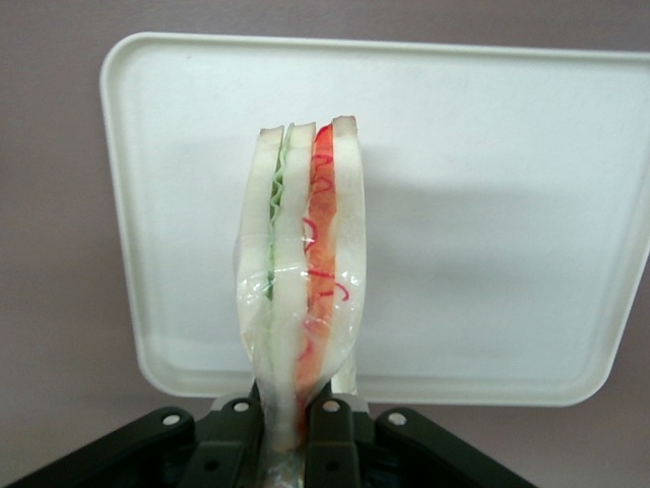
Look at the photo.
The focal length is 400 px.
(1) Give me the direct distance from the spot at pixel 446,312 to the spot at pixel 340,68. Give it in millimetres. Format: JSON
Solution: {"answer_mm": 194}
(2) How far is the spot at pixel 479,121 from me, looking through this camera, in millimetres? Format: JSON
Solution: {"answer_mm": 261}
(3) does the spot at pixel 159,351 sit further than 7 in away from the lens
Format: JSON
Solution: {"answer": true}
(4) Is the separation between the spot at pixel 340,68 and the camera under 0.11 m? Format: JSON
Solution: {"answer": false}
